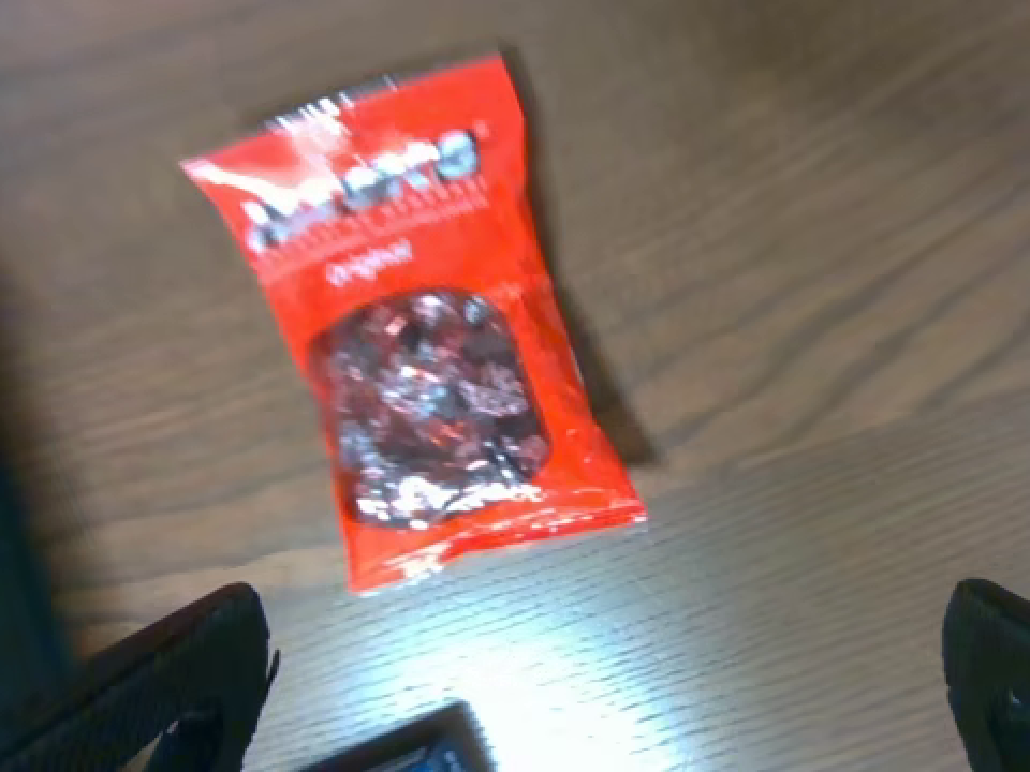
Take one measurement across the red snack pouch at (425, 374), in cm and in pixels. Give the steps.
True size ≈ 16.3 cm
Endpoints: (339, 95), (480, 550)
Apparent size = √((480 − 339)² + (550 − 95)²) = 476 px
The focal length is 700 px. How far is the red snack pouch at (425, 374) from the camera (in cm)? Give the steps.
Depth = focal length × true size / apparent size = 700 × 16.3 / 476 = 24.0 cm
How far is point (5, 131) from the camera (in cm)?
27.6
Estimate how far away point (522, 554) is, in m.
0.261
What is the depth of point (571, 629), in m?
0.261
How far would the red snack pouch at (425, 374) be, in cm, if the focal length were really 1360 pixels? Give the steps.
Depth = focal length × true size / apparent size = 1360 × 16.3 / 476 = 46.6 cm
